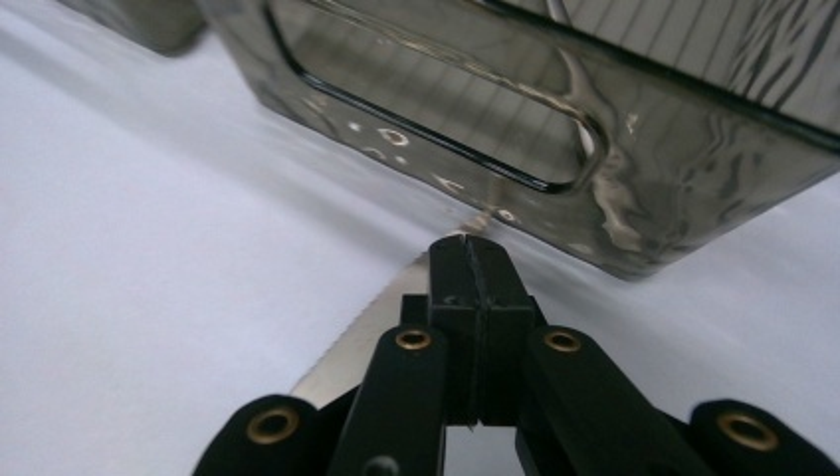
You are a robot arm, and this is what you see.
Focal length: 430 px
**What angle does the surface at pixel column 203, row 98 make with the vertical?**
90°

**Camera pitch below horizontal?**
70°

